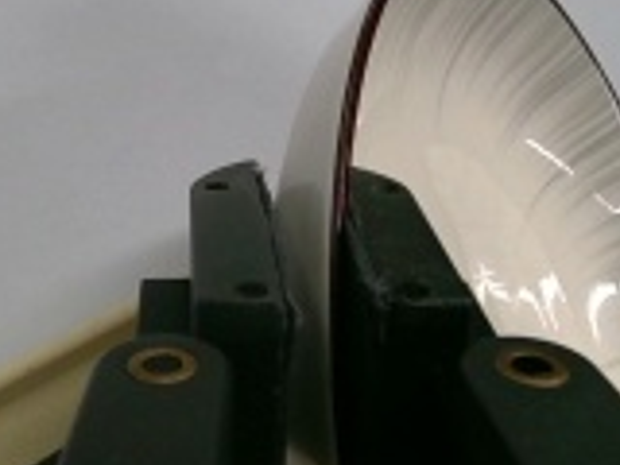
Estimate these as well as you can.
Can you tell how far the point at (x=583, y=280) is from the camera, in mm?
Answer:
215 mm
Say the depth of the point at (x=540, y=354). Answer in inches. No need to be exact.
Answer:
3 in
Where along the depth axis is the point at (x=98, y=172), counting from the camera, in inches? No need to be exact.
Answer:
7 in
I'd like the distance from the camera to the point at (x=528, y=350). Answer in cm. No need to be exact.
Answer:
8 cm
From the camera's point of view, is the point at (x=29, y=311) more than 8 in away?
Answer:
no
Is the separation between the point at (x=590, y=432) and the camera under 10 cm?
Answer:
yes
